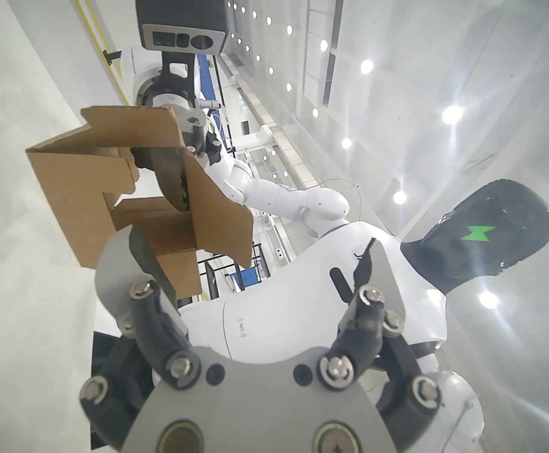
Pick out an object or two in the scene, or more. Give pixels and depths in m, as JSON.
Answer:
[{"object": "carton", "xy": [108, 171], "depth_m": 0.102}]

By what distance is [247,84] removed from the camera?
611.4 centimetres

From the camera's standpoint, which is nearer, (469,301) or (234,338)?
(234,338)

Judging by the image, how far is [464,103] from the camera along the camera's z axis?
96.98 inches

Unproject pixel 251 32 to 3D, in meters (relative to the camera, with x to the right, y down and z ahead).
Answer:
(-0.286, -5.507, 5.430)

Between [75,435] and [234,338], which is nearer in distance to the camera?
[75,435]

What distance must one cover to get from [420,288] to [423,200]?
13.520 feet

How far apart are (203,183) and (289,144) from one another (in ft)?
21.273

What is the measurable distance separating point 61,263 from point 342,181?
5.122 meters

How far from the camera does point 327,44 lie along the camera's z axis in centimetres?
387.7

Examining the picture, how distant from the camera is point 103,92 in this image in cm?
191.0

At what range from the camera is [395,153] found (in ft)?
11.745

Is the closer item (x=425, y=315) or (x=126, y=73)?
(x=126, y=73)

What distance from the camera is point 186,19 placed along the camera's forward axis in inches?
5.44

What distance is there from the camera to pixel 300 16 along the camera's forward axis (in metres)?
4.028

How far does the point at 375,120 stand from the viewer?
11.931 feet

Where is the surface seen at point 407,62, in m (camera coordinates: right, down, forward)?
(2.138, -2.467, 2.798)

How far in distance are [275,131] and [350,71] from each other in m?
2.831
